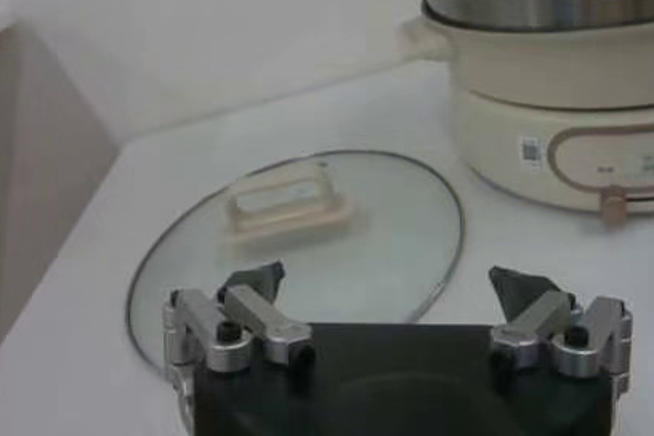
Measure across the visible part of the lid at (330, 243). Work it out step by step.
True size ≈ 28.7 cm
Endpoints: (132, 280), (463, 219)
Size in pixels = sqrt((463 - 132)^2 + (280 - 219)^2) = 337 px
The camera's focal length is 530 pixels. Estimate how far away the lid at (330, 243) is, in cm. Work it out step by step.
Depth = focal length * true size / size in pixels = 530 * 28.7 / 337 = 45.1 cm
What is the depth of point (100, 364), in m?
0.379
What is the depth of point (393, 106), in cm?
63.6
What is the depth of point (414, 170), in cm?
50.1
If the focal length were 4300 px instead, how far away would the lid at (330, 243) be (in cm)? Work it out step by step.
Depth = focal length * true size / size in pixels = 4300 * 28.7 / 337 = 366.2 cm
